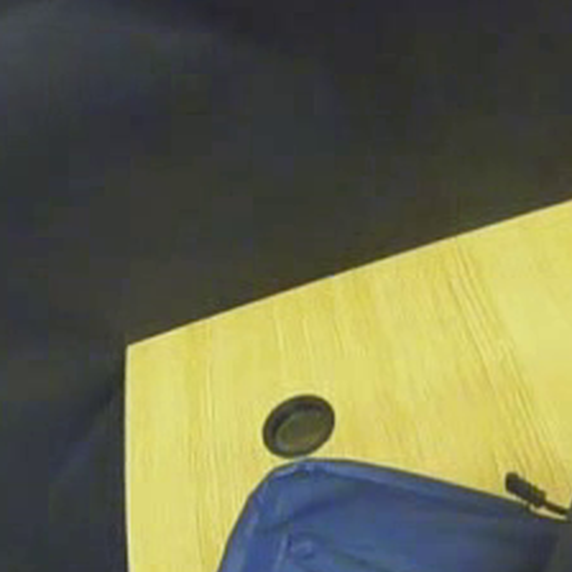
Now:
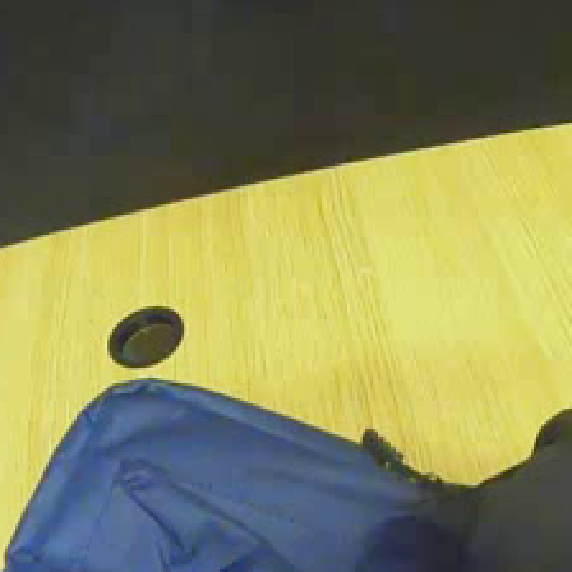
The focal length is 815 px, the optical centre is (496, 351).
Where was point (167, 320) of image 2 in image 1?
[315, 407]
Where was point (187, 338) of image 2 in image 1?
[338, 421]
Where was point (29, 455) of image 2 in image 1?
[202, 539]
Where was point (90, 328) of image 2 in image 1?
[240, 416]
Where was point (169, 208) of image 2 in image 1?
[300, 292]
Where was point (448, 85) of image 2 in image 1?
[560, 147]
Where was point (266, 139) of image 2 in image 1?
[390, 214]
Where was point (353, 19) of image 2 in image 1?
[465, 96]
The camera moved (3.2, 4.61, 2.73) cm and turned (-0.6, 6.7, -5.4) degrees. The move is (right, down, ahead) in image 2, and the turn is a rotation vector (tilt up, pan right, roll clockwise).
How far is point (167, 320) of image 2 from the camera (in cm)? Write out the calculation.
Same point in image 1: (315, 407)
Lens distortion: too large to triangulate
Depth: about 56.8 cm
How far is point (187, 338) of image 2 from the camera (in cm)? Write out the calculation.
Same point in image 1: (338, 421)
Lens distortion: too large to triangulate
Depth: about 55.8 cm
